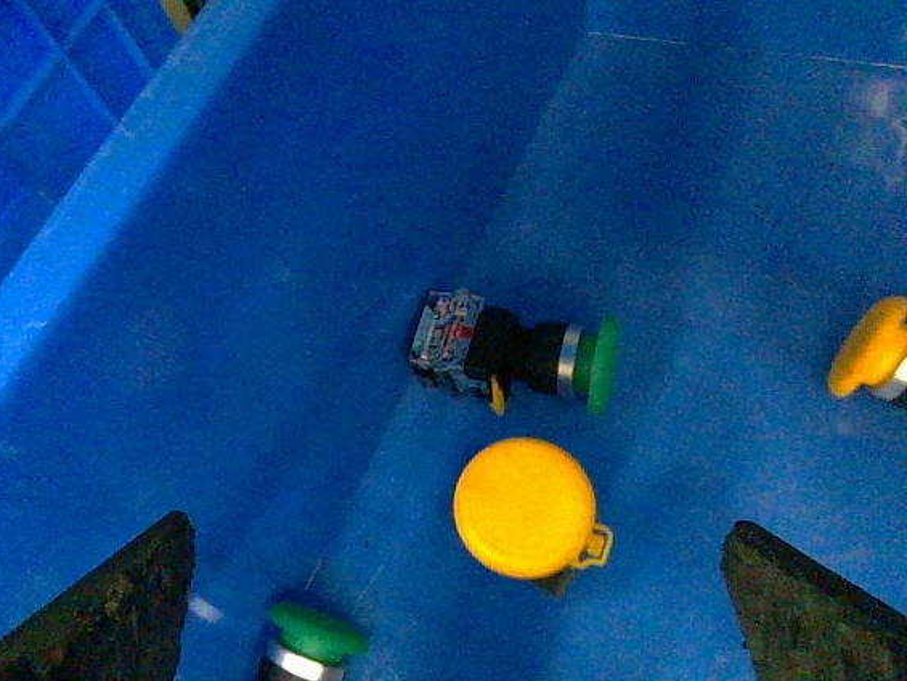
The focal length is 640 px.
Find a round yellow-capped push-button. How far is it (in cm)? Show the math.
Position in the image: (527, 506)
Opposite edges: (453, 508), (596, 508)
Span in the image = 596 - 453 = 143 px
Real span ≈ 4.4 cm
Depth = focal length × real span / span in the image = 640 × 4.4 / 143 = 19.7 cm
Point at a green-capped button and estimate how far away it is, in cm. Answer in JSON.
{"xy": [524, 347], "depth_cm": 24.7}
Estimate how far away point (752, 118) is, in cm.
30.3
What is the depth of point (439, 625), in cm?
24.1
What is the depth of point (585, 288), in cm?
28.7
